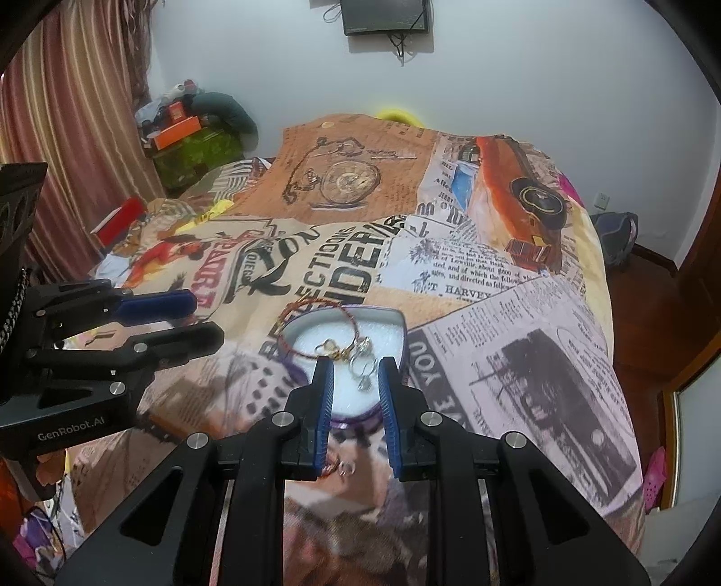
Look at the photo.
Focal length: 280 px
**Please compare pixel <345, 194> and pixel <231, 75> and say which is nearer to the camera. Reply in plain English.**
Pixel <345, 194> and pixel <231, 75> differ in depth, and the closer of them is pixel <345, 194>.

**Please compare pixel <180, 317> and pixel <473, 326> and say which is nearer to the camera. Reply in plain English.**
Pixel <180, 317> and pixel <473, 326> differ in depth, and the closer of them is pixel <180, 317>.

